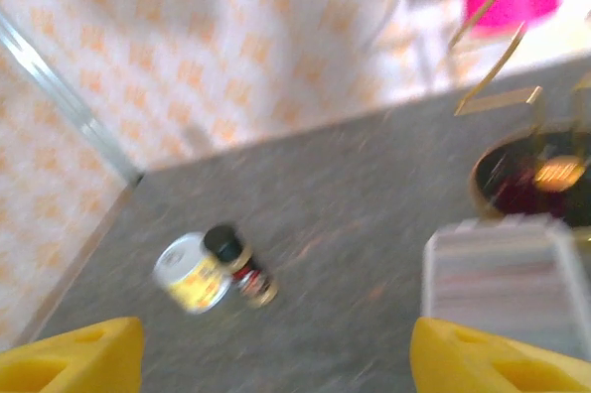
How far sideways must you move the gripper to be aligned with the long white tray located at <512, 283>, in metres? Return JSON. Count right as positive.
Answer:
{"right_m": 0.172}
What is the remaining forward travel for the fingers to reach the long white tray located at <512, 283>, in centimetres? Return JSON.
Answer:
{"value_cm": 15.6}
